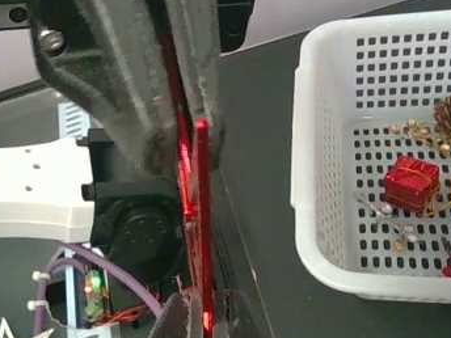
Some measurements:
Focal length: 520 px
> If the red gift box at (412, 181) swapped spots with whatever lies at the centre of the frame, would the centre item head left or right?
(a) left
(b) right
(b) right
> For someone standing behind the camera and looking the same way, is the red gift box at (412, 181) to their left or right?
(a) right
(b) left
(a) right
